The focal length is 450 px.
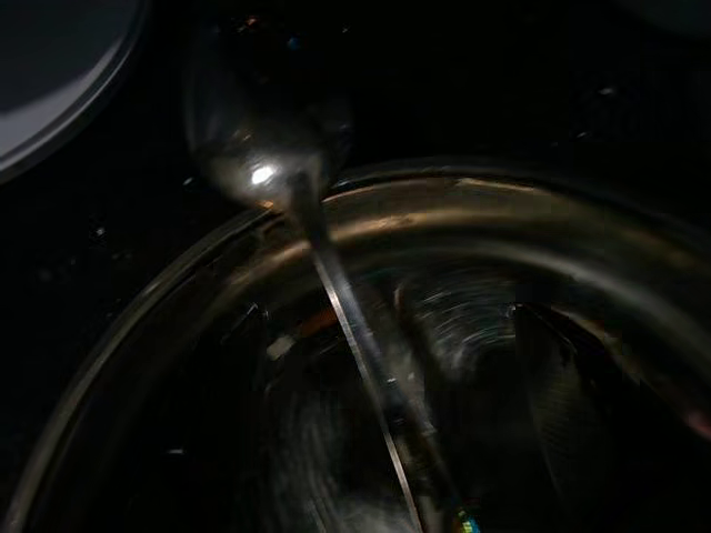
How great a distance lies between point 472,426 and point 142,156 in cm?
20.7

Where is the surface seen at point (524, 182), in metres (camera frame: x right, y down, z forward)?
(0.042, -0.021, 0.112)

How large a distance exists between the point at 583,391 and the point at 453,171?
6.0cm

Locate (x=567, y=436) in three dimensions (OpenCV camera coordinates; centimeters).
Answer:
(3.7, 3.0, 7.8)

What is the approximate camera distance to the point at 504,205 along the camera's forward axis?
115 mm

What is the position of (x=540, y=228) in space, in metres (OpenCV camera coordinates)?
(0.047, -0.010, 0.115)

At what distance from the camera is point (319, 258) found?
0.359ft

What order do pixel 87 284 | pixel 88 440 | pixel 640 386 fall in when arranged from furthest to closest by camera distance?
1. pixel 87 284
2. pixel 88 440
3. pixel 640 386

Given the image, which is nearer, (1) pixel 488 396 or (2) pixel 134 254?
(1) pixel 488 396

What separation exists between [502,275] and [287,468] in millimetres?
79

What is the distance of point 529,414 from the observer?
0.097 metres

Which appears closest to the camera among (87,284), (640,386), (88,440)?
(640,386)

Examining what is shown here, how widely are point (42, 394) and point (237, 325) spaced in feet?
0.443

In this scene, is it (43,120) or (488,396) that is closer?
(488,396)

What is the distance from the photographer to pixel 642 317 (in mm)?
111

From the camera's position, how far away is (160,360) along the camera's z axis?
114 millimetres

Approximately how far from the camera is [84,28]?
22.8 centimetres

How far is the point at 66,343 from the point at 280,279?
0.130 meters

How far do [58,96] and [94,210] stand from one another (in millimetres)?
62

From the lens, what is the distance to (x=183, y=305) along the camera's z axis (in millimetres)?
119

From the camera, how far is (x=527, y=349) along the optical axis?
101 mm

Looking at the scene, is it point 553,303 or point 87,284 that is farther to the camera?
point 87,284

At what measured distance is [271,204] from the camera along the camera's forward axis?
0.348 feet
